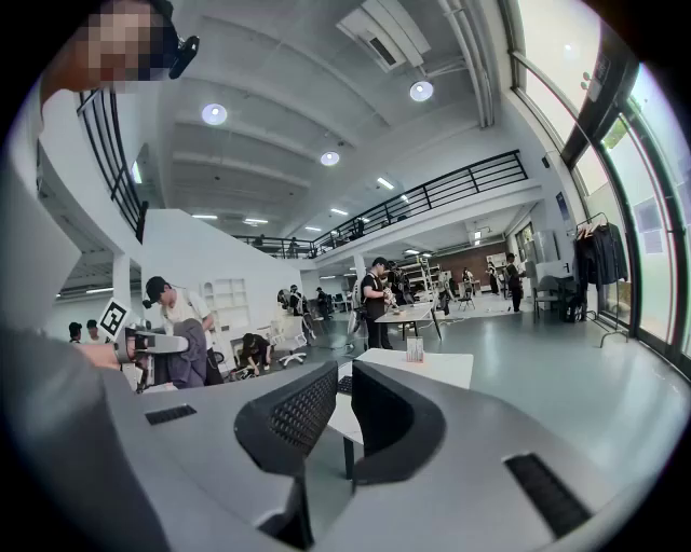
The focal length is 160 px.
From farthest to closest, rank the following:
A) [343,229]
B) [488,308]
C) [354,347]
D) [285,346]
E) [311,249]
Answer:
1. [311,249]
2. [343,229]
3. [488,308]
4. [354,347]
5. [285,346]

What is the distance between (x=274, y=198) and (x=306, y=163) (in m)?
1.857

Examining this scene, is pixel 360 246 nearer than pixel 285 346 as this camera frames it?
No

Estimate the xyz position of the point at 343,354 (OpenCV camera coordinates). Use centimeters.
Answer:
(-3.6, 138.5, 293.3)

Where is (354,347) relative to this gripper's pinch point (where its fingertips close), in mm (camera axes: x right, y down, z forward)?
(186, 1285, 3025)

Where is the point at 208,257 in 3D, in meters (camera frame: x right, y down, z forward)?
(-2.926, -0.518, 2.859)

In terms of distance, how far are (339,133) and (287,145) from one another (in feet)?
4.719

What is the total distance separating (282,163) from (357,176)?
2322mm

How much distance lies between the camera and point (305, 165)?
170.32 inches

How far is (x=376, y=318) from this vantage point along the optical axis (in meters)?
2.265

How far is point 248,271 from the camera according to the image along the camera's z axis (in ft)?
11.689

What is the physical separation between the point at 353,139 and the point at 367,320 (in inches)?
187.49

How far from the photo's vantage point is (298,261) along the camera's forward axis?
5.732 m

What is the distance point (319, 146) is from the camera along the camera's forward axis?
3797 millimetres

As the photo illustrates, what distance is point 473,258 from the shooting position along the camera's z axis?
4819 millimetres

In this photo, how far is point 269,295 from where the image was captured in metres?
3.827

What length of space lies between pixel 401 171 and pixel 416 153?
676mm

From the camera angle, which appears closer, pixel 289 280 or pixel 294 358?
pixel 294 358

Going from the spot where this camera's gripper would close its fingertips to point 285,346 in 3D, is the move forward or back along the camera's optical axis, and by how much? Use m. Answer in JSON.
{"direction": "forward", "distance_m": 2.680}

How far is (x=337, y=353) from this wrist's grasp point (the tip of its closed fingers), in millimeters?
3218

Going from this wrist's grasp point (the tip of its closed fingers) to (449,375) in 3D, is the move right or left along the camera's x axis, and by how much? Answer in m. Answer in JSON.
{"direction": "right", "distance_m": 0.481}

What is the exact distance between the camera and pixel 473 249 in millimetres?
4790

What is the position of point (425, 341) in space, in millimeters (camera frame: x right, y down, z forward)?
(1470, 1103, 2714)

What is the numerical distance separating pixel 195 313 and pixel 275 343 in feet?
6.482

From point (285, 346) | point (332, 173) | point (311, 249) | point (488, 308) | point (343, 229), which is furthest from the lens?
point (311, 249)

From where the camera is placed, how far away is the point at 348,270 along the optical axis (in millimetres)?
6112

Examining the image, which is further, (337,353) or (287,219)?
(287,219)
